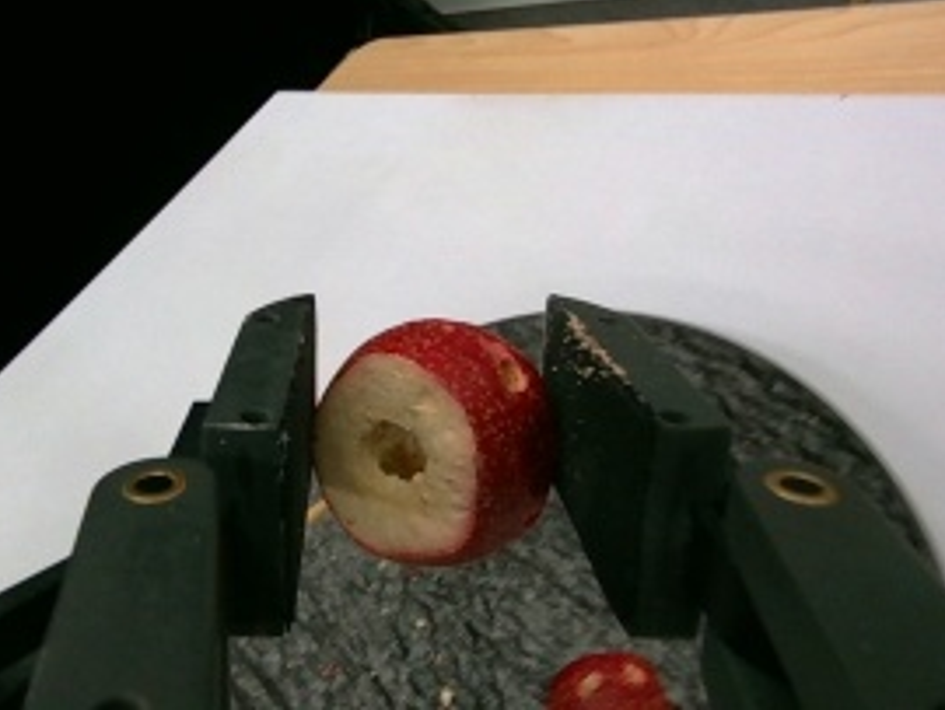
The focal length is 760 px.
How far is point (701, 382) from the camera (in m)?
0.23
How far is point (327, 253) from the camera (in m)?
0.41
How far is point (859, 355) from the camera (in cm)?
23.5
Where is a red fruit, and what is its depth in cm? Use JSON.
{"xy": [432, 445], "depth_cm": 8.7}
